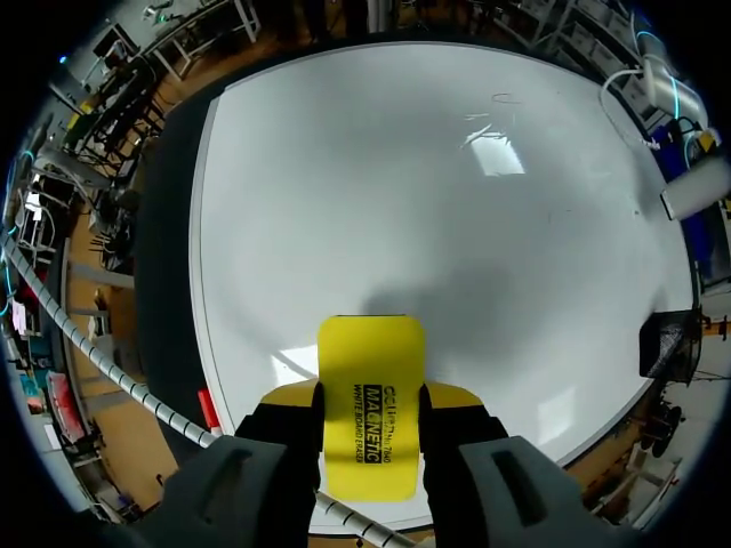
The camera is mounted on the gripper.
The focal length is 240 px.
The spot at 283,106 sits 207 mm from the camera.
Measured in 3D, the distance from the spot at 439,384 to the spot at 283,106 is 295 mm.
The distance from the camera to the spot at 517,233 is 175 mm.
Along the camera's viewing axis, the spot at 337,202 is 185 mm out.
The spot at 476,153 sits 187 mm from the camera.
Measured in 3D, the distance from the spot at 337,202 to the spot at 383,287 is 77 mm.
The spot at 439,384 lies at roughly 97 mm from the camera.
